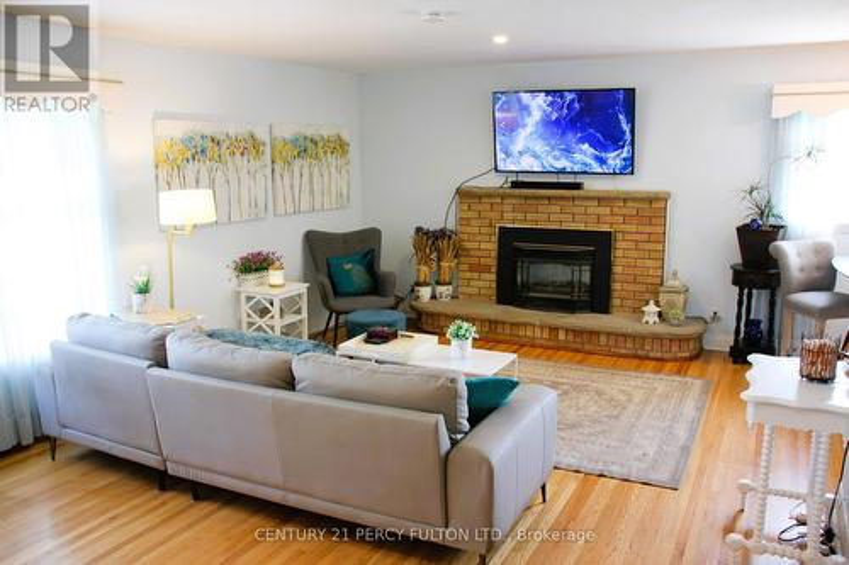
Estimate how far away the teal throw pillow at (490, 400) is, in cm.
311.3
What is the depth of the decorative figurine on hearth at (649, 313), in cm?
600.4
